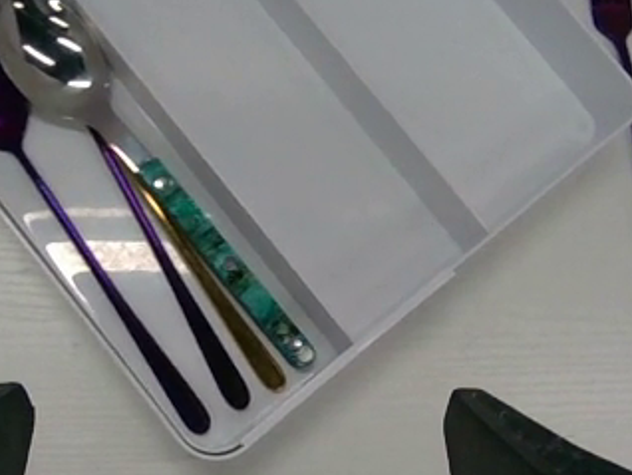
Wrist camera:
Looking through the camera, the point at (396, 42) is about 40.1 cm away.
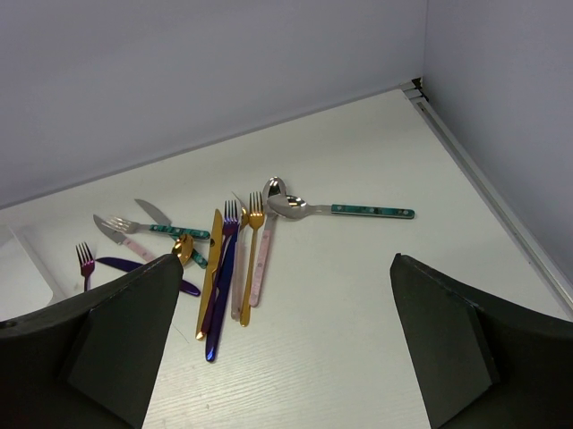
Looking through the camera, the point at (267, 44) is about 59.2 cm away.
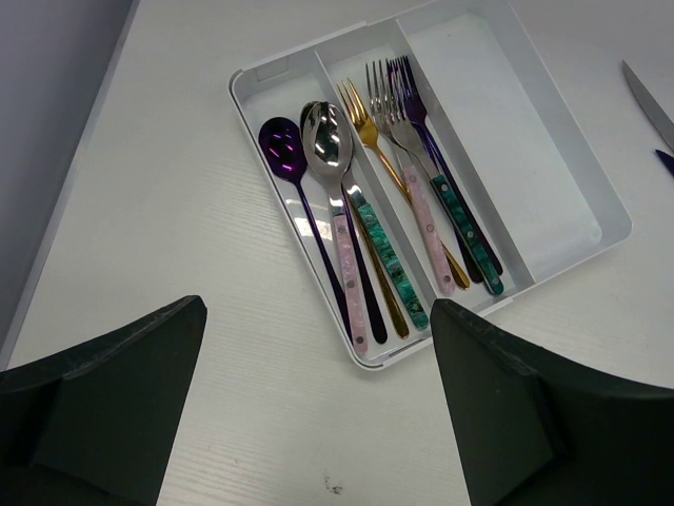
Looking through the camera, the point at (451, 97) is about 38.7 cm away.
